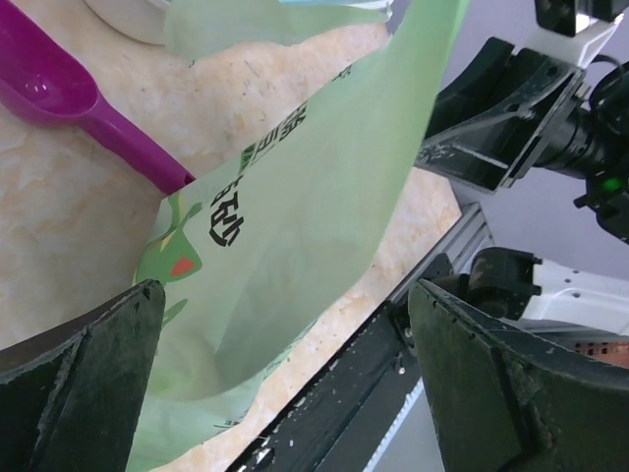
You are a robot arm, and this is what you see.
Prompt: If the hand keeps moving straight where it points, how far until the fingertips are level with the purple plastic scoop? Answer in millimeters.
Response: 202 millimetres.

